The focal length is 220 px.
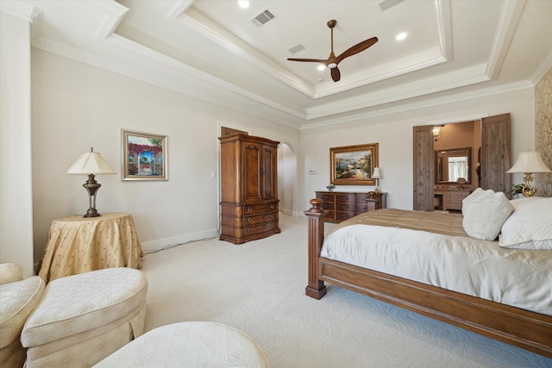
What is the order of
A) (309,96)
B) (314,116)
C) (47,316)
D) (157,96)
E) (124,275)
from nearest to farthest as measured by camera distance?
(47,316)
(124,275)
(157,96)
(309,96)
(314,116)

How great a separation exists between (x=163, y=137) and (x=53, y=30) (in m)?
1.64

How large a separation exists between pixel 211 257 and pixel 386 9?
402 centimetres

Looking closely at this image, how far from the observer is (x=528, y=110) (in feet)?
12.7

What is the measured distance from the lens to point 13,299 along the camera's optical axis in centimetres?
116

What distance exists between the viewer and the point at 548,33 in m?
2.56

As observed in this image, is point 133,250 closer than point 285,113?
Yes

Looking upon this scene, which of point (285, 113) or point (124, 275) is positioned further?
point (285, 113)

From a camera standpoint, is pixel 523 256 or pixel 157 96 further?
pixel 157 96

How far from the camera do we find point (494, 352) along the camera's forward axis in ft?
4.58

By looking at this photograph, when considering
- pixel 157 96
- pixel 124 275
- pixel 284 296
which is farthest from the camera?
pixel 157 96

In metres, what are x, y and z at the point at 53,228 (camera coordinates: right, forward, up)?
(-2.30, 2.25, -0.46)

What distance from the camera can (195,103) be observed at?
4.07 meters

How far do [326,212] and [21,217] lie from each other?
292cm

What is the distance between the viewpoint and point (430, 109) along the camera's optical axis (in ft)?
15.6

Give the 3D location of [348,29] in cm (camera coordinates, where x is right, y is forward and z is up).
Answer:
(102, 309, 220)

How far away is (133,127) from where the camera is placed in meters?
3.30

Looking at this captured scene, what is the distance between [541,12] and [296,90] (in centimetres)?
332

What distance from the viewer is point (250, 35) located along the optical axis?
3188 mm

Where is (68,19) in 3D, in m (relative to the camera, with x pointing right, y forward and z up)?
(-2.22, 2.32, 1.77)

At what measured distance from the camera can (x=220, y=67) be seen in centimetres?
373

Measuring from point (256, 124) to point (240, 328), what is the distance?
4.49 meters

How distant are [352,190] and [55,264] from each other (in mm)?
5659
